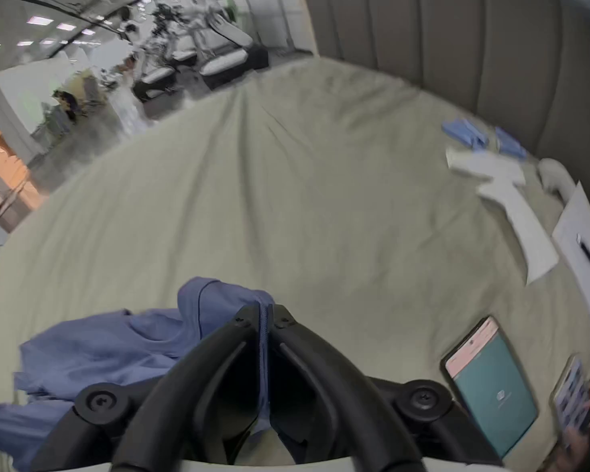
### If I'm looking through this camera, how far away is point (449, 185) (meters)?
around 0.275 meters

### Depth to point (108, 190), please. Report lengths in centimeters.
around 42.2 centimeters

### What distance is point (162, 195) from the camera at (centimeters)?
around 36.1 centimeters

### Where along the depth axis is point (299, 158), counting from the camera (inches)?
around 13.9 inches

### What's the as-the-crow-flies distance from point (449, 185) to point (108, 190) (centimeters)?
around 69.1 centimeters

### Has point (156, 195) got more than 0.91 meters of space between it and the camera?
no

